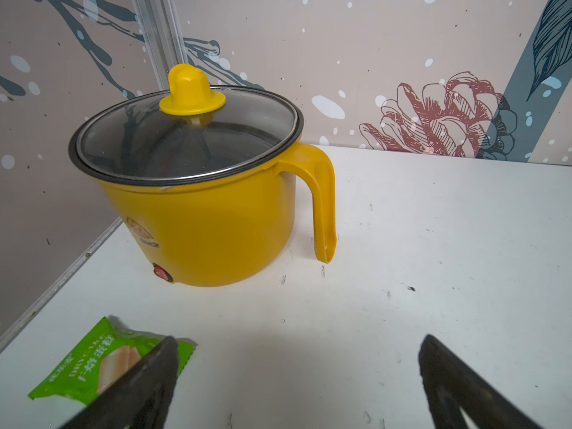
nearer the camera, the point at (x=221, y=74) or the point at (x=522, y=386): the point at (x=522, y=386)
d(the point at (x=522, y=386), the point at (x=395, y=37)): 41.2 cm
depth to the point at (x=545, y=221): 28.0 cm
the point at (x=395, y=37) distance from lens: 35.2 cm
